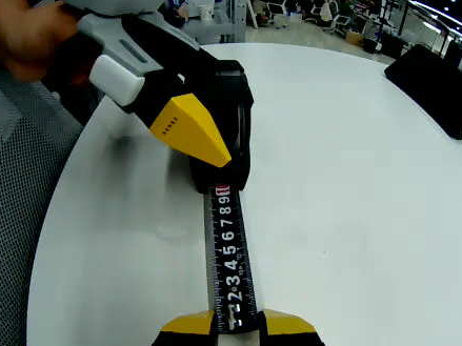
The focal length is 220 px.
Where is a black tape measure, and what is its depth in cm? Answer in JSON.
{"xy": [236, 310], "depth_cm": 11.4}
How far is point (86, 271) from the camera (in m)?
0.137
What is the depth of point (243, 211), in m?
0.164
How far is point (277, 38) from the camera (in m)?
2.654
